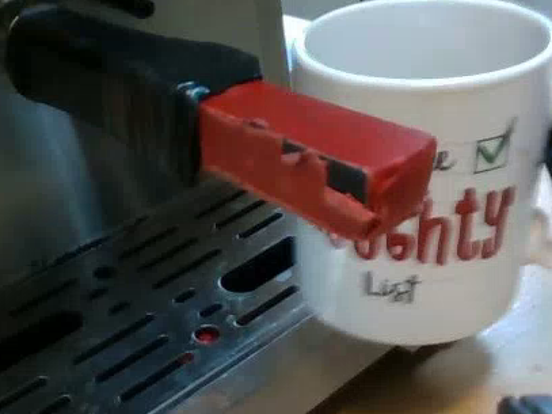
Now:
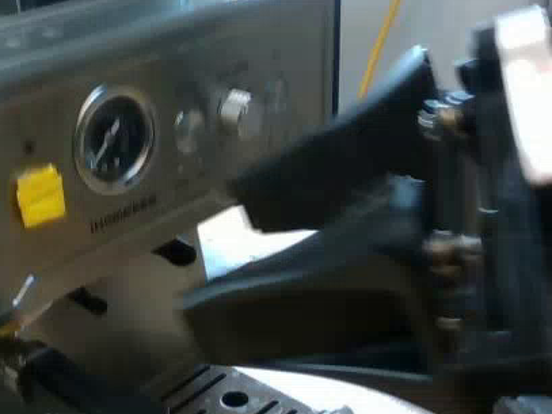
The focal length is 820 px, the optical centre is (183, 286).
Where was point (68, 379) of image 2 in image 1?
[85, 32]
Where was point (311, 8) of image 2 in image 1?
out of view
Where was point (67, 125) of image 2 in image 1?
out of view
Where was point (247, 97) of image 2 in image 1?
out of view
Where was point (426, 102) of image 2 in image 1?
out of view
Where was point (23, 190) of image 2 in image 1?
out of view
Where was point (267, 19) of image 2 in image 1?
out of view
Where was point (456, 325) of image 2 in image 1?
out of view
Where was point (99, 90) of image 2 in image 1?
out of view
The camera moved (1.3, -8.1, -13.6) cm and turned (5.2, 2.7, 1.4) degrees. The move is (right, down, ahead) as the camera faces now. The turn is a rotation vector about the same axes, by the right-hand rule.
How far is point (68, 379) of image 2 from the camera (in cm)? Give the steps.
In image 1: (85, 32)
Lens distortion: small
Corrected for the turn = (85, 32) rotated by (-5.2, -2.7, -1.4) degrees = (43, 113)
Parallax in y = 113 − 379 = -266 px
Pixels from centre = 113 − 286 = -173 px
Depth = (focal length × move down − pixels from centre × move ahead) ÷ parallax = (820 × (-8.1) − (-173) × (-13.6)) ÷ (-266) = (-6642 − 2352.8) ÷ (-266) = -8994.8 ÷ (-266) = 33.8 cm
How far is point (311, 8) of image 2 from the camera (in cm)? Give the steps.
In image 1: out of view, so can't triangulate
Depth ≈ 41.0 cm
